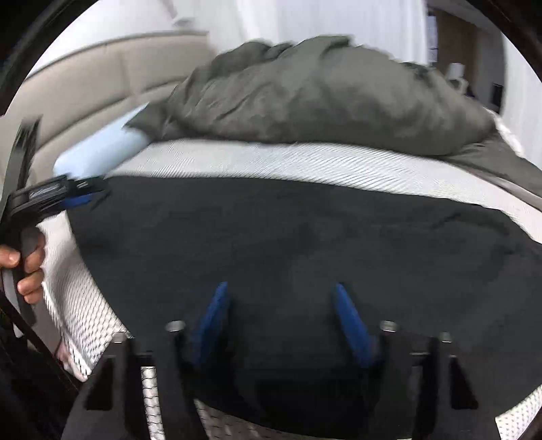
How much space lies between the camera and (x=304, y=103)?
0.433 metres

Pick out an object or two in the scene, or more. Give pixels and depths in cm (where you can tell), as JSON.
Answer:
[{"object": "beige headboard", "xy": [102, 78]}, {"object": "crumpled grey duvet", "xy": [322, 98], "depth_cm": 41.0}]

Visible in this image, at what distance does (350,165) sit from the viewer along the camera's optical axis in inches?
14.39

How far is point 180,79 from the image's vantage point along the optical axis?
1.140 meters

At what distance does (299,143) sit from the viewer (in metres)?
0.495

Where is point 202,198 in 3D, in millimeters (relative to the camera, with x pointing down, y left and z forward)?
(-47, 109, 283)

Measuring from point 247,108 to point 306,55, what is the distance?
23.8 cm

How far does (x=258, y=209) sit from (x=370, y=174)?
21.7 cm

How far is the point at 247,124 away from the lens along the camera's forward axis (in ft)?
1.685

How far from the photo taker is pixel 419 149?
15.45 inches

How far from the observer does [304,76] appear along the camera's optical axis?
1.361ft

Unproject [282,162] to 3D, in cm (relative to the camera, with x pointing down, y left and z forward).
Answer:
(-14.0, -0.7, 40.5)

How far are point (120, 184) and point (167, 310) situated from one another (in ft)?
1.375

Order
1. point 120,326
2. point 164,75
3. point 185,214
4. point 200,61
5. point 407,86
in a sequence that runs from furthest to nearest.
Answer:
point 200,61 > point 164,75 > point 407,86 > point 185,214 > point 120,326

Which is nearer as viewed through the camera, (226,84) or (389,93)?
(389,93)

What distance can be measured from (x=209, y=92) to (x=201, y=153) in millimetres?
276

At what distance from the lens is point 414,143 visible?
15.16 inches

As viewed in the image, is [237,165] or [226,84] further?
[226,84]
